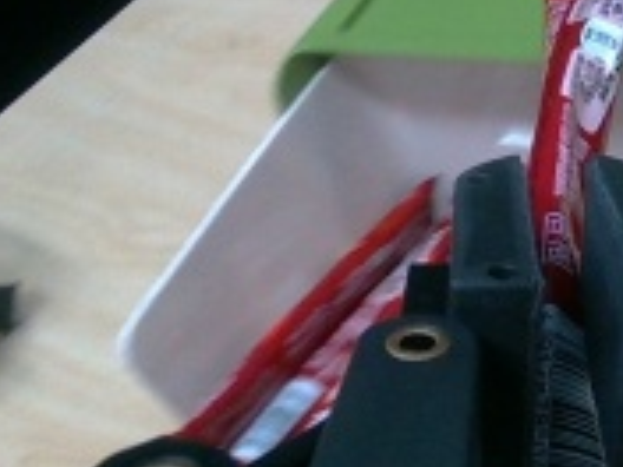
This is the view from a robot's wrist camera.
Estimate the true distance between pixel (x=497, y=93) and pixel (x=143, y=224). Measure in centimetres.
around 24.9 cm

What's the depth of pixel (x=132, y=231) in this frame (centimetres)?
around 44.5 cm

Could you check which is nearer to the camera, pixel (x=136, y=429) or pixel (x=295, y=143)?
pixel (x=295, y=143)

